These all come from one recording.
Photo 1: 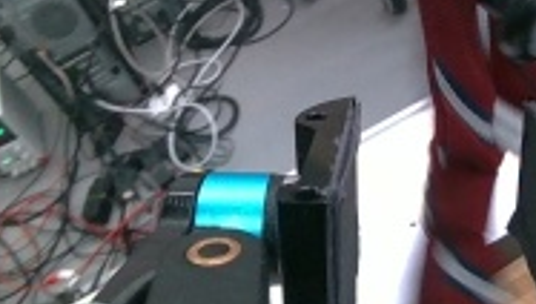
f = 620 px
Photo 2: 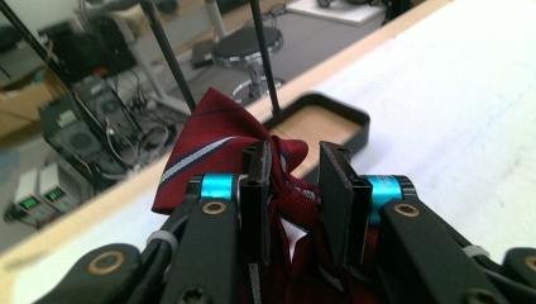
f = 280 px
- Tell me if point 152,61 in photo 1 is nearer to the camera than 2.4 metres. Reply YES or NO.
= YES
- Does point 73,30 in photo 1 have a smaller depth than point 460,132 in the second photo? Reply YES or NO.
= NO
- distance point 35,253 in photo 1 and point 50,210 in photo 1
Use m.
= 0.10
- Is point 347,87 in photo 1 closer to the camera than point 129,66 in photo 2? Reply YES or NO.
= YES
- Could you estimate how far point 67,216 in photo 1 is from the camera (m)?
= 1.33
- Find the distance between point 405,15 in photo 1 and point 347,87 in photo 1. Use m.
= 0.24
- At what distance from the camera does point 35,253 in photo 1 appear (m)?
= 1.30
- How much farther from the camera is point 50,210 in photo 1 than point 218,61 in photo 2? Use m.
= 0.22
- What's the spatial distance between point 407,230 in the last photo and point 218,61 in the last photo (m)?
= 1.17
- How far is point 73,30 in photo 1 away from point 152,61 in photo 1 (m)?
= 0.25
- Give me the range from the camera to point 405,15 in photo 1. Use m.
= 1.39
